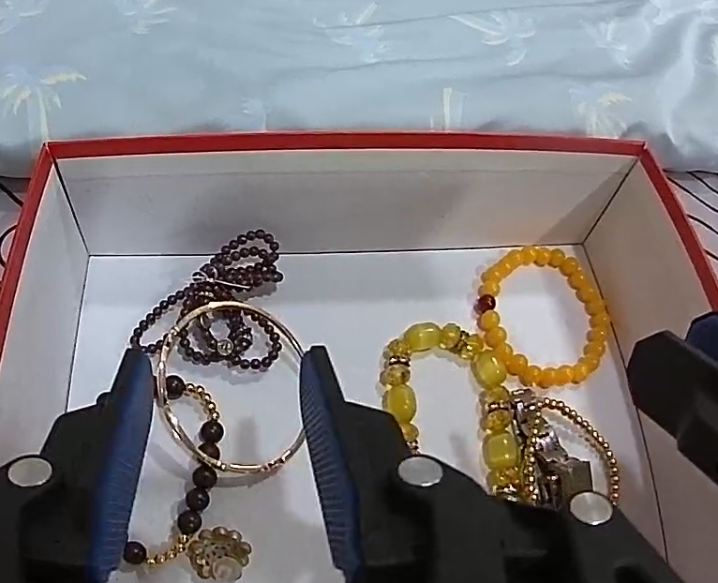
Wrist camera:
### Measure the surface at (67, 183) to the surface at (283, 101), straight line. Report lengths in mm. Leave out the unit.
94

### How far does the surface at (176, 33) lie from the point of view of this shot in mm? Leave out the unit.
241

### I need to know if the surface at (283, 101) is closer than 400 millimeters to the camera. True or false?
true

